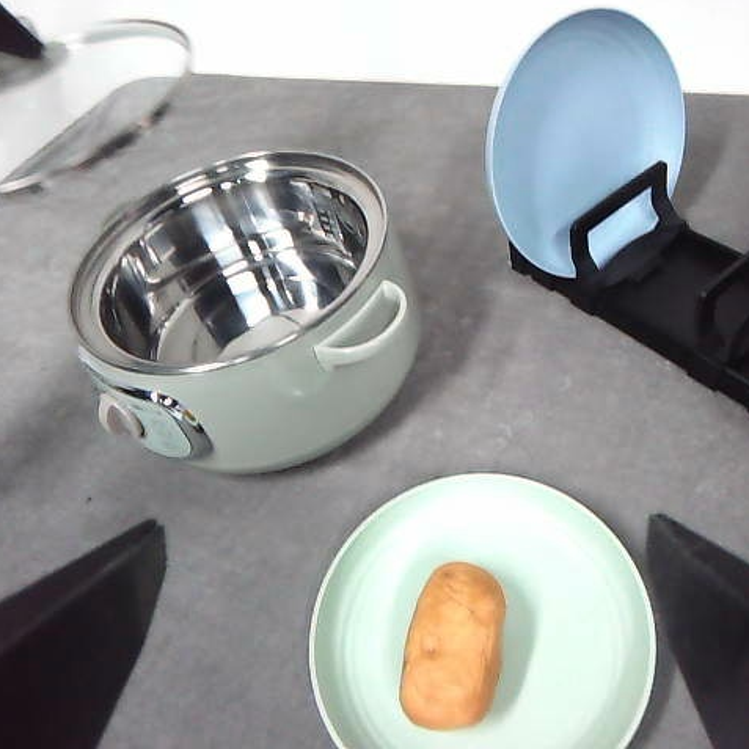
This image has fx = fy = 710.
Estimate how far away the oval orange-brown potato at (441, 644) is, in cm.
38.5
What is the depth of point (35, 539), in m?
0.547
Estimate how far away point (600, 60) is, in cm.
55.9
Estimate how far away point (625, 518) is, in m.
0.464
